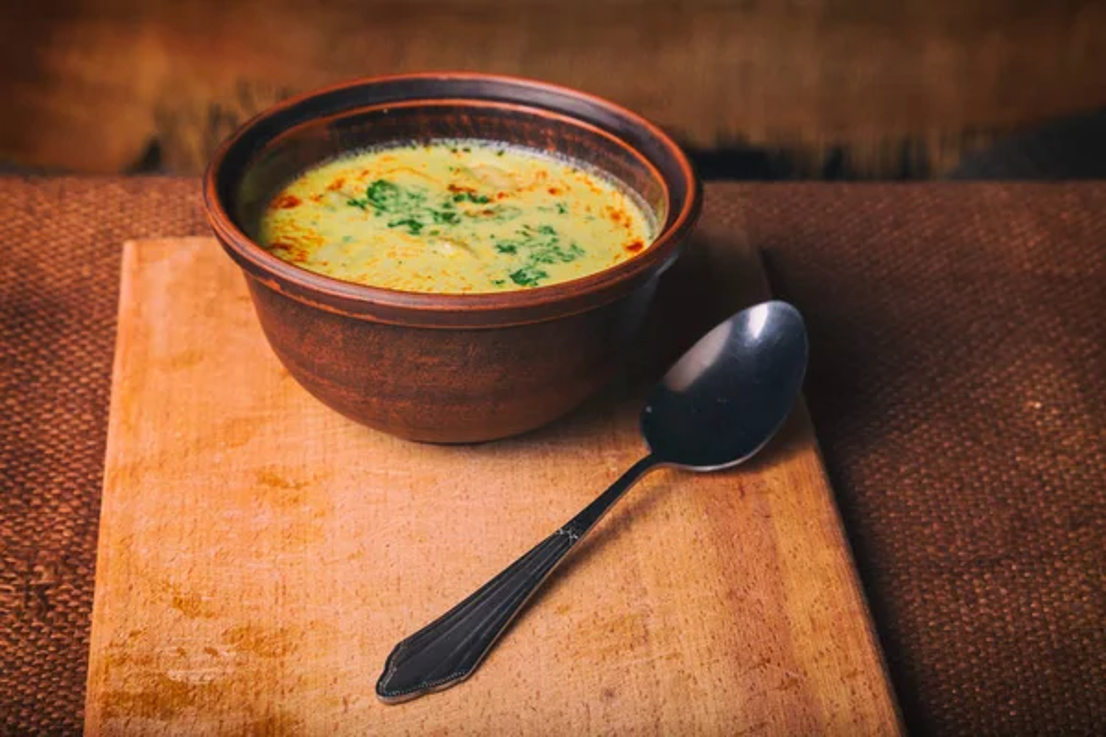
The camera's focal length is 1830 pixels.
Prompt: The brown clay bowl at column 448, row 332 is it farther from camera than the spot at pixel column 946, row 339? True or false?
Response: false

Prompt: Tell me if the metal spoon is nearer to the camera than 36 inches. True or false?
Response: true

Prompt: How far is the spot at pixel column 568, row 253 from me, looking through this camera (inches)? Roughly is fine.
Response: 22 inches

Prompt: i need the depth for the bowl rim
Report lengths in inches. Roughly is fine.
Response: 20 inches

Prompt: What's the as-the-crow-flies distance from the metal spoon at column 675, row 435 to the bowl rim at column 450, row 301 (inches)? Roughly is fine.
Response: 4 inches

Prompt: Report the point-to-point distance between the brown clay bowl at column 448, row 332 and the spot at pixel column 568, row 253. Report lengths in inches. Roughly is fine.
Response: 3 inches

